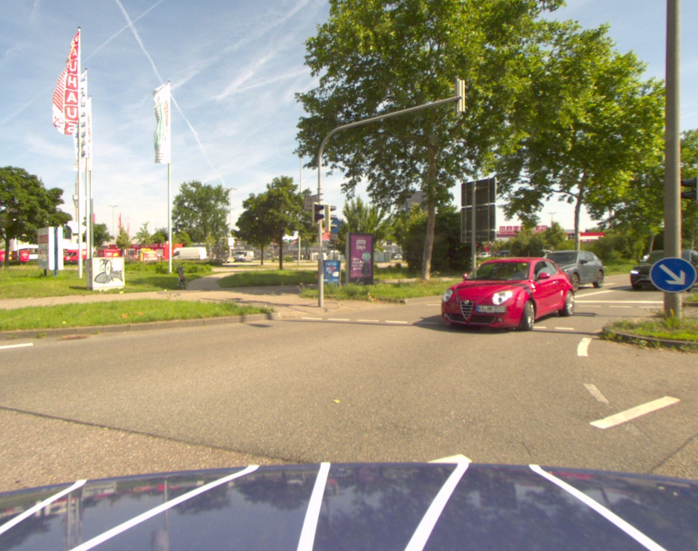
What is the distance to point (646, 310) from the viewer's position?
11801 millimetres

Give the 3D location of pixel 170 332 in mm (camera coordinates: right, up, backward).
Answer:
(-3933, -1236, -8731)

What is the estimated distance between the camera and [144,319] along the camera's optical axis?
29.7 feet

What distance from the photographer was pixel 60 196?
110ft

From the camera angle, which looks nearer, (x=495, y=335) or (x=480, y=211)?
(x=495, y=335)

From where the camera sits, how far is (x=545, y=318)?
8.70 meters

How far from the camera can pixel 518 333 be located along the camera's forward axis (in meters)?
8.64

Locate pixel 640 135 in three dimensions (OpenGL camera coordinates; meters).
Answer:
(15.18, 7.34, -22.04)

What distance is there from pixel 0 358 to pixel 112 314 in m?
3.07

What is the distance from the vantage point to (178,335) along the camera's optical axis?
341 inches

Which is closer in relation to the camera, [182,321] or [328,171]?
[182,321]

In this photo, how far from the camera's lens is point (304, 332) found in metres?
8.93

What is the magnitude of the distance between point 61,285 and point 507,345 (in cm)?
1725

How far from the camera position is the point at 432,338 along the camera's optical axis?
817 centimetres

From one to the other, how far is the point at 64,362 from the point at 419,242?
986 inches

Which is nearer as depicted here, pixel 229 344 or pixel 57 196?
pixel 229 344

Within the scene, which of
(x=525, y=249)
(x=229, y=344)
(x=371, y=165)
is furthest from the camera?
(x=525, y=249)

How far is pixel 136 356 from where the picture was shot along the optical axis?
6752mm

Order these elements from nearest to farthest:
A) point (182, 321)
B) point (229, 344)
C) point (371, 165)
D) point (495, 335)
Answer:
point (229, 344), point (495, 335), point (182, 321), point (371, 165)

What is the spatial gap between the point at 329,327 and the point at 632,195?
33.7m

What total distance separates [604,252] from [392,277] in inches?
1484

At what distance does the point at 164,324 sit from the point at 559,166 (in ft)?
78.7

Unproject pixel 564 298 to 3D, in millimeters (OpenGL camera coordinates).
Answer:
(4805, -504, -9483)
